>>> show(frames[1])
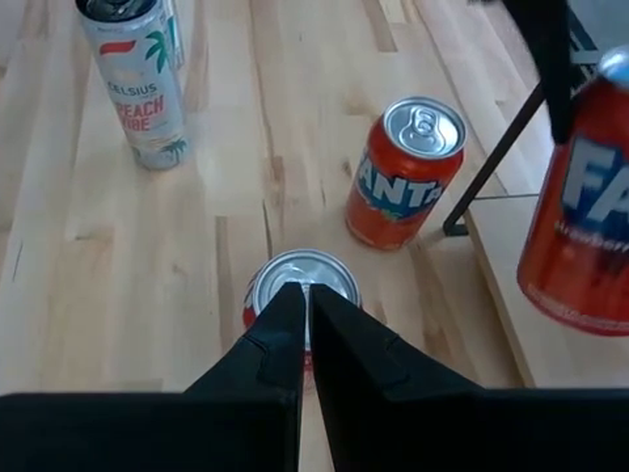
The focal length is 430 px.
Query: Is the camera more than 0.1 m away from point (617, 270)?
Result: yes
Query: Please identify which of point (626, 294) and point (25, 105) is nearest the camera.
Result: point (626, 294)
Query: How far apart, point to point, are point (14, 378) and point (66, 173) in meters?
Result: 0.185 m
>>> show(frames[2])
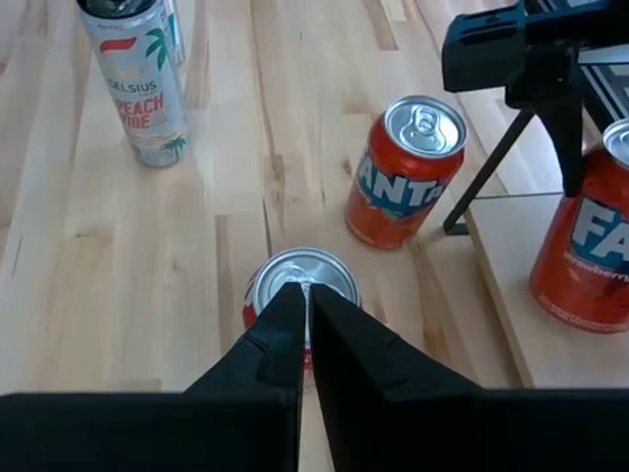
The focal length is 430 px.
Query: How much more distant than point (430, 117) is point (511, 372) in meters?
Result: 0.047 m
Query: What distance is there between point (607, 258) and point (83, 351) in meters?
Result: 0.342 m
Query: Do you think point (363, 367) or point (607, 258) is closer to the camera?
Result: point (363, 367)
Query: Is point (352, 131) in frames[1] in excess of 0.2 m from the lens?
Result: yes
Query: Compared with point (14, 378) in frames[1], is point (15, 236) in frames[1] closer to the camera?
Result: no
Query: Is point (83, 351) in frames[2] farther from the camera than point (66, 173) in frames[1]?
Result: no
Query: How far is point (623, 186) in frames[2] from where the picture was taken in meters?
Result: 0.216 m
